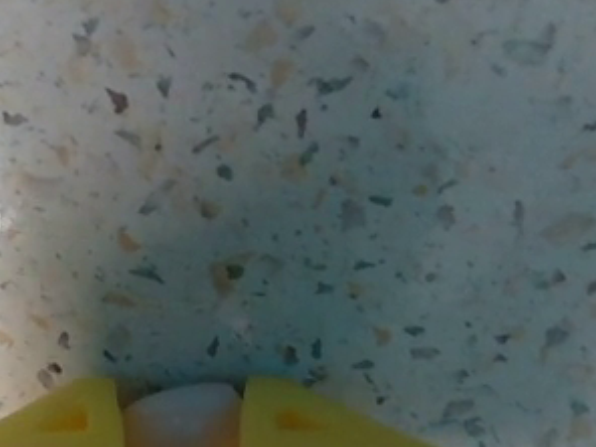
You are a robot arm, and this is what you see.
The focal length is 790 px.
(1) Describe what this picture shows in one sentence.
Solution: Two yellow gripper fingers hold a smooth, pale rounded object above a light speckled surface.
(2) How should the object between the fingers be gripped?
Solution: Gently, with light, even pressure.
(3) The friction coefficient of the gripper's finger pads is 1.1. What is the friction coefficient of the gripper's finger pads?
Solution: The friction coefficient of the finger pads is 1.1.
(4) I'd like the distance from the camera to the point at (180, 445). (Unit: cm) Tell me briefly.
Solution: Maybe 8.9 cm.
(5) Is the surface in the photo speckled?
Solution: Yes, it is covered in small speckles.
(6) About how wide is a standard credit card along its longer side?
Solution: About 8.6 cm
